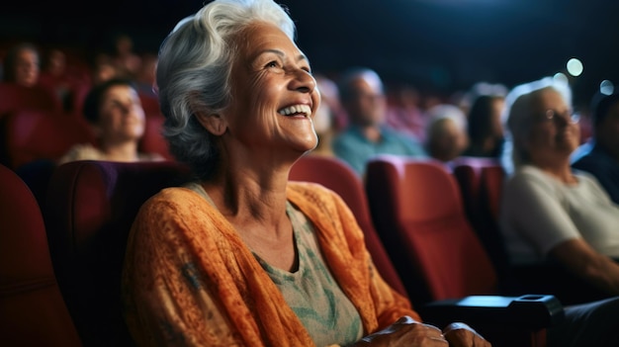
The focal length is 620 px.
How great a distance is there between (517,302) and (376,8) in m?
5.49

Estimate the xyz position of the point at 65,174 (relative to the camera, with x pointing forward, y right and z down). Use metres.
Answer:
(0.80, -0.32, 0.00)

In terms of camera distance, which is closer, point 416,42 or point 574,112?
point 574,112

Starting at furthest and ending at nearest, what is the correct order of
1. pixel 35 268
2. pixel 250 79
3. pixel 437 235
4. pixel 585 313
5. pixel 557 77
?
1. pixel 557 77
2. pixel 437 235
3. pixel 585 313
4. pixel 250 79
5. pixel 35 268

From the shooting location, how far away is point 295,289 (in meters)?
0.84

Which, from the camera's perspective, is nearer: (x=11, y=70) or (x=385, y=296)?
(x=385, y=296)

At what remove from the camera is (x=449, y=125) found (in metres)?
2.58

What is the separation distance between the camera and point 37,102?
262cm

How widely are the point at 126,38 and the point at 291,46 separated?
3.59 meters

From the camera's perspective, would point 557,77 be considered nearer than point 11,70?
No

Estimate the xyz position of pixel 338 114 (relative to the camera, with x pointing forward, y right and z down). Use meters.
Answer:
(3.32, 0.16, -0.32)

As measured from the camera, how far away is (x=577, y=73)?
6.25m

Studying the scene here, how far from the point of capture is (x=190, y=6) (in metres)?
5.66

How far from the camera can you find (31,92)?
104 inches

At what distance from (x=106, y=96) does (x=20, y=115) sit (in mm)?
318

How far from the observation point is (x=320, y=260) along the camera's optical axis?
94 cm

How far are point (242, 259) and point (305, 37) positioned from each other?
6128 millimetres

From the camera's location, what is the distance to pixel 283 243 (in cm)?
90

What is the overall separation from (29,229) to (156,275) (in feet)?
0.51

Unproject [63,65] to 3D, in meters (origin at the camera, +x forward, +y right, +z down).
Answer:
(4.33, -1.73, -0.76)

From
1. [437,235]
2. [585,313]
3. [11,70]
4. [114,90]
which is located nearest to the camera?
[585,313]

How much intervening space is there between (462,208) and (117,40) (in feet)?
10.6

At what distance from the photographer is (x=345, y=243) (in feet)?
3.22
